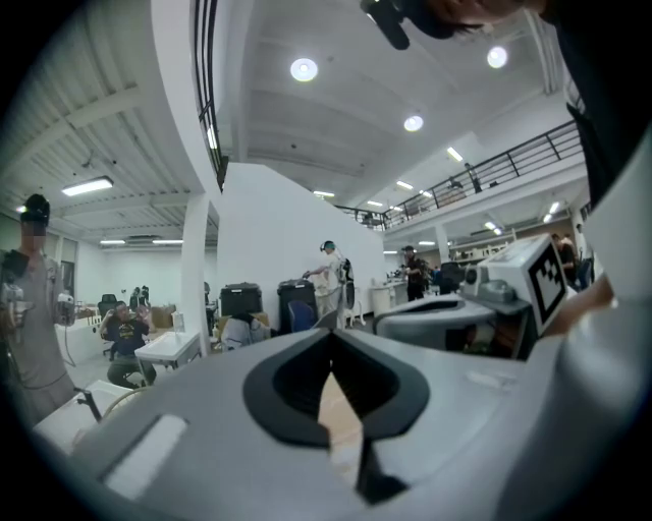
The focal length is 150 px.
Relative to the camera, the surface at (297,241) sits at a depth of 318.2 centimeters.
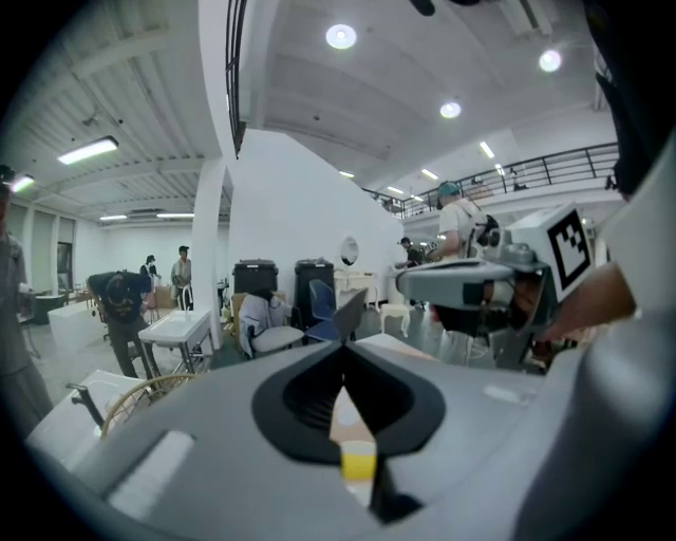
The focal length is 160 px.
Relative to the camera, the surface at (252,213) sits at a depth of 248.0 centimeters.
